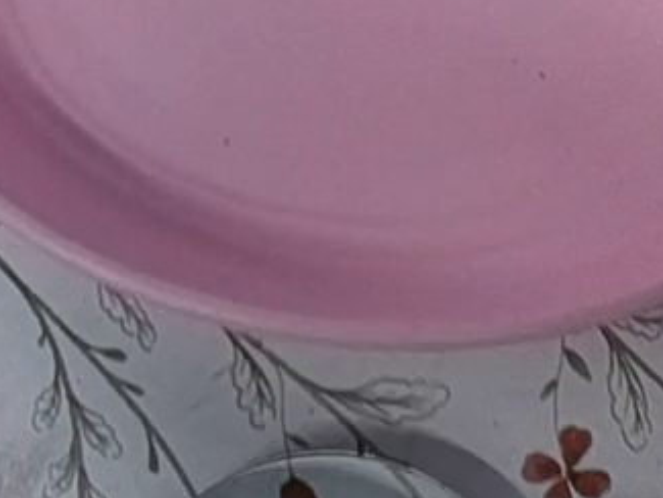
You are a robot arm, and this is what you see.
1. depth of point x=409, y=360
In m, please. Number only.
0.106
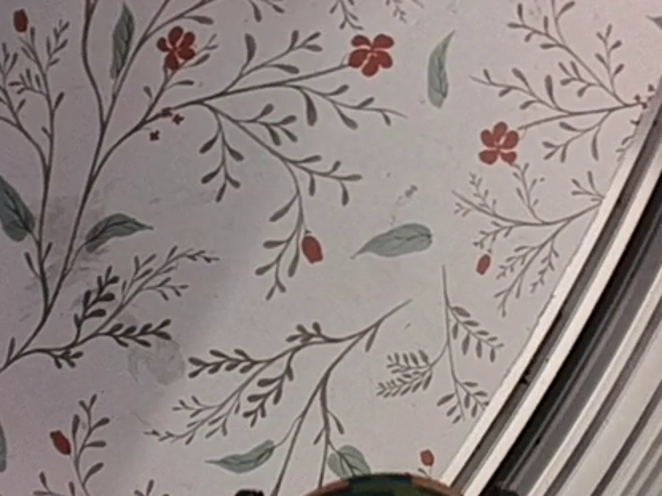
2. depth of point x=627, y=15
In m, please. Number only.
0.212
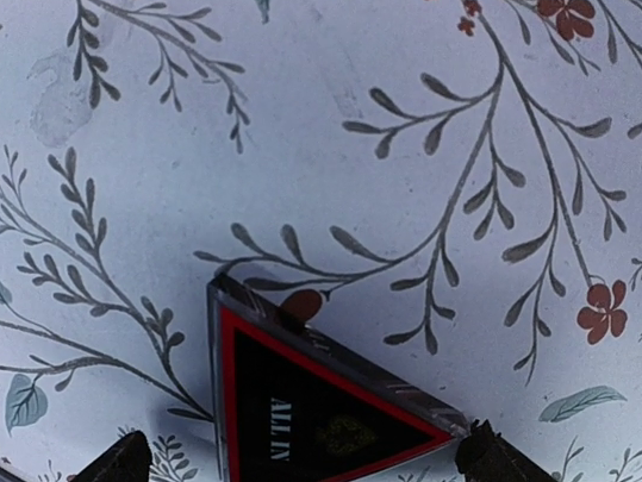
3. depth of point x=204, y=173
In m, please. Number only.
0.080
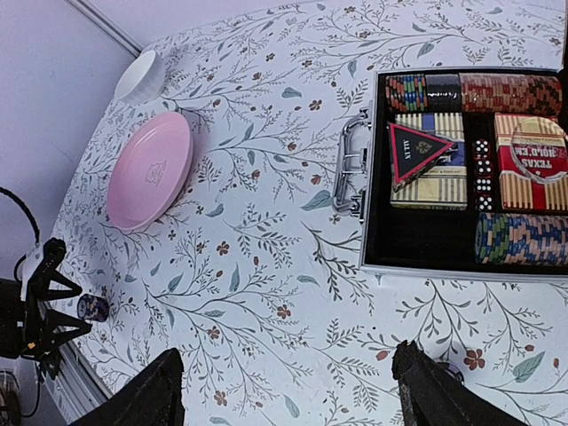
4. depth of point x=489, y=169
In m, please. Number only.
0.214
